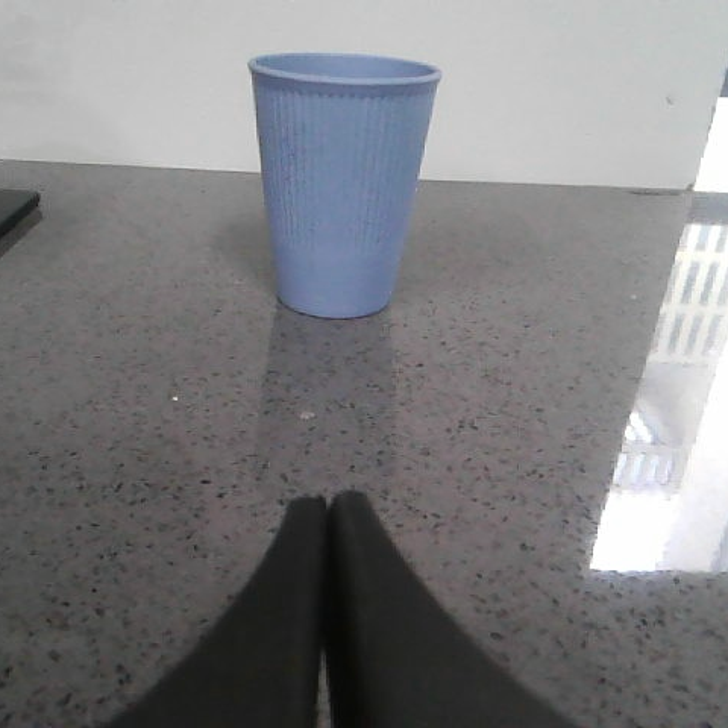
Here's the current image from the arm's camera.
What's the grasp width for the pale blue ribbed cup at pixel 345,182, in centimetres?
roughly 6.6 centimetres
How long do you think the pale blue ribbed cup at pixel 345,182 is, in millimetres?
roughly 122 millimetres
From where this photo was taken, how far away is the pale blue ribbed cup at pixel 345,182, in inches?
roughly 11.8 inches
